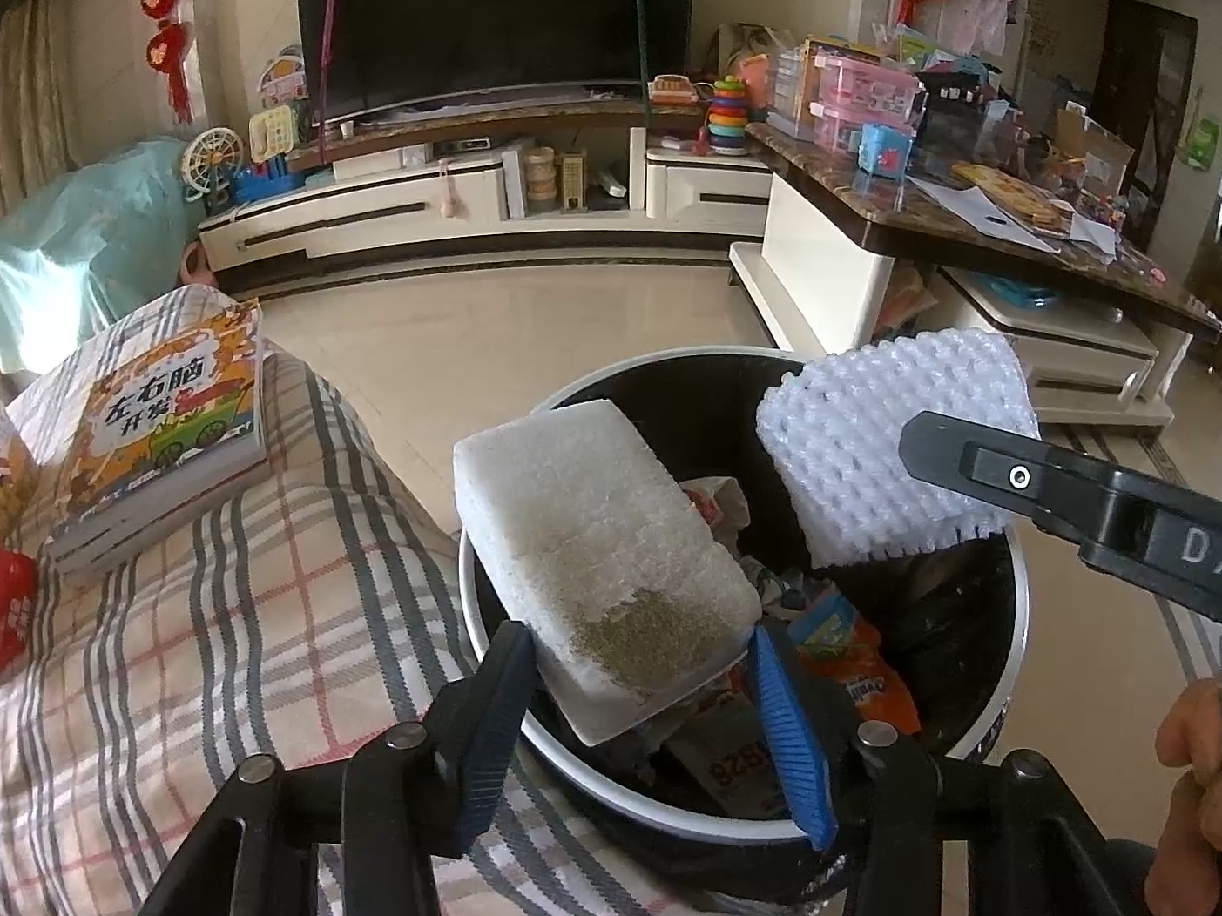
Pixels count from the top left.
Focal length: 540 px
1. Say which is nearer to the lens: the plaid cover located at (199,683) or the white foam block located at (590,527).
white foam block
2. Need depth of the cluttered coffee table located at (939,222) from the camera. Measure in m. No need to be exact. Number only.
0.63
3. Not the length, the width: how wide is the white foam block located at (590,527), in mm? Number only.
50
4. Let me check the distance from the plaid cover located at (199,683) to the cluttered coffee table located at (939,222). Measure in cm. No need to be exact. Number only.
91
